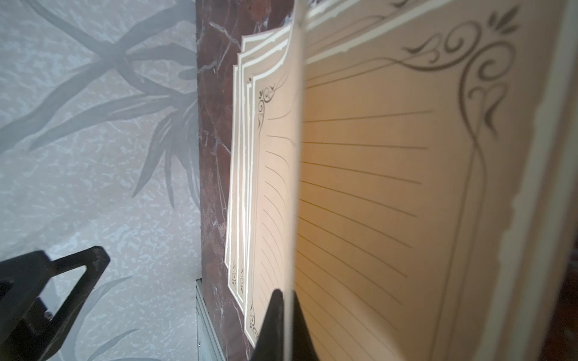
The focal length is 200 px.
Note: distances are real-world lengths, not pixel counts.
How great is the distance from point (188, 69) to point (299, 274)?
401 millimetres

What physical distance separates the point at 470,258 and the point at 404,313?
3.5cm

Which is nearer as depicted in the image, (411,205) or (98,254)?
(411,205)

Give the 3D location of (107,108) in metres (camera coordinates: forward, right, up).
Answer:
(0.336, -0.289, 0.113)

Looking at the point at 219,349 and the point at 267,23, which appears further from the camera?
the point at 219,349

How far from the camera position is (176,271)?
0.46 m

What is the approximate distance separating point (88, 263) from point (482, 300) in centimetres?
23.4

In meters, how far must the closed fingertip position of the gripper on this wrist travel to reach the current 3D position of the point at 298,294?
0.06

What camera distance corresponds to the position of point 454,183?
0.222 feet

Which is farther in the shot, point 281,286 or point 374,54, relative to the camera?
point 281,286

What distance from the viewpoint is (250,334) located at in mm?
228

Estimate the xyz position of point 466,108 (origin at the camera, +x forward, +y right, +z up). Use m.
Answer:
(0.064, 0.058, 0.022)

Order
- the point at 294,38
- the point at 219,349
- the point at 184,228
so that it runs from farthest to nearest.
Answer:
the point at 184,228, the point at 219,349, the point at 294,38

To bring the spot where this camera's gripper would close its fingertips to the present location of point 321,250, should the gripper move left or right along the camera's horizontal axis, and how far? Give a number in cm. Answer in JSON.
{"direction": "right", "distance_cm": 2.3}

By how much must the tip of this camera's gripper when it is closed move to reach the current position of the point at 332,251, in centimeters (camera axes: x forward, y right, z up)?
(2.2, 2.8, 1.3)

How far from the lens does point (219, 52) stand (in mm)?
251

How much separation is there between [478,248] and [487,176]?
0.02 m

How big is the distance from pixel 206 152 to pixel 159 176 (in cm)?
13.6

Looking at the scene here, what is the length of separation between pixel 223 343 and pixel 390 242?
1.173 feet

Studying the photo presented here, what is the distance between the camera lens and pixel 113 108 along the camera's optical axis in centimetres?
34.0

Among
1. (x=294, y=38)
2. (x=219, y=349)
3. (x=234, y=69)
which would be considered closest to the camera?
(x=294, y=38)

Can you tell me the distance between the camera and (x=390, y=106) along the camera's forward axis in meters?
0.08

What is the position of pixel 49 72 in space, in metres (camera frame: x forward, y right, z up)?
(0.292, -0.336, 0.147)

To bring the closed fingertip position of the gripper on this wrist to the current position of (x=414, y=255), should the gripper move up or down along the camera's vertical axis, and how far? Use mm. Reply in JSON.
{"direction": "up", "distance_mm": 24}

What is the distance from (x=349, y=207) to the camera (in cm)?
10.5

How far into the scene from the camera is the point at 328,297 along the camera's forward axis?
122 millimetres

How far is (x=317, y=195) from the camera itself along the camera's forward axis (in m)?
0.12
